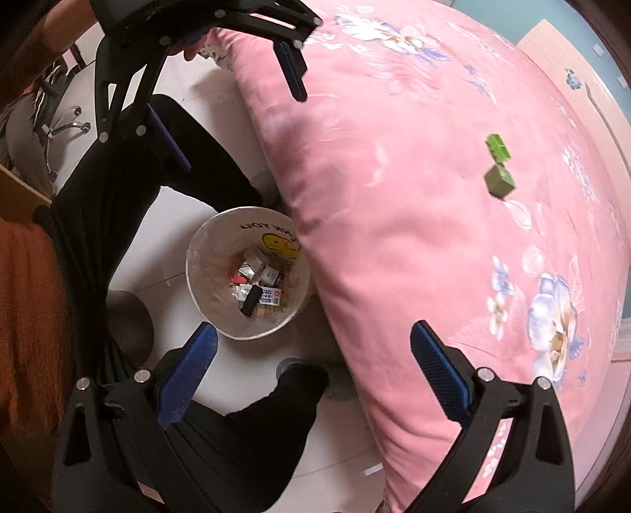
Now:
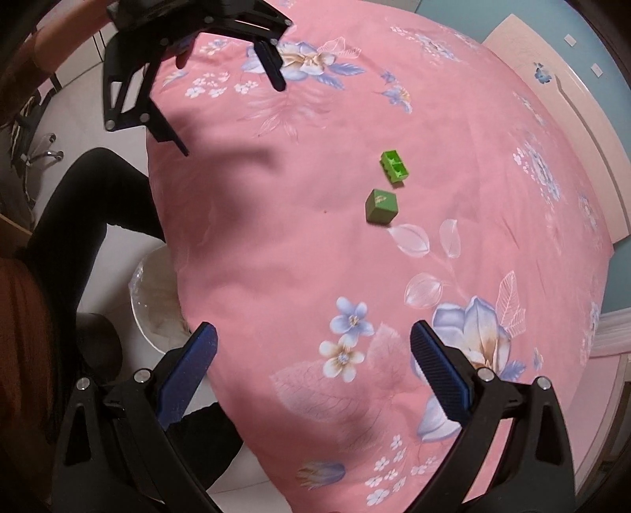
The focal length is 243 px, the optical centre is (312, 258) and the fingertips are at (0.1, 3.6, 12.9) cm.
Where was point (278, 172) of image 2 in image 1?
[423, 132]
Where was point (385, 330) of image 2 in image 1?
[518, 291]
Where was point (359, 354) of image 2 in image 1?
[505, 313]
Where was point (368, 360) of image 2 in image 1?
[509, 320]
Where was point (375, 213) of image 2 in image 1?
[499, 185]
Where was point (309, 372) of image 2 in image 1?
[480, 329]
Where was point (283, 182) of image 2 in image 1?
[430, 141]
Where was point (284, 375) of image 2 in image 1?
[462, 334]
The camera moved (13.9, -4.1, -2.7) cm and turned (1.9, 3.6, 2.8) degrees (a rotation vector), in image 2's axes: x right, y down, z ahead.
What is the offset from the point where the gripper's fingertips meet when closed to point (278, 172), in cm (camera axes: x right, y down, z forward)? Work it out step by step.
In image 1: (423, 132)
Lens distortion: too large to triangulate
Estimated depth ~ 25.7 cm
Right of the camera ~ -3.9 cm
Down from the camera ~ -9.6 cm
From the fingertips = (right, down, depth) - fingertips = (-3.9, -9.6, 25.7) - (0.1, 3.6, 12.9) = (-4.0, -13.2, 12.8) cm
If I closed now, would that point be between the fingertips? no
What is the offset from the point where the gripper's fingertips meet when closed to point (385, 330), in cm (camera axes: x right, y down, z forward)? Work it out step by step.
In image 1: (518, 291)
Lens distortion: too large to triangulate
Estimated depth ~ 23.2 cm
Right of the camera ~ 7.4 cm
Down from the camera ~ 7.3 cm
From the fingertips = (right, down, depth) - fingertips = (7.4, 7.3, 23.2) - (0.1, 3.6, 12.9) = (7.3, 3.7, 10.3) cm
If I closed now, would that point be between the fingertips? no
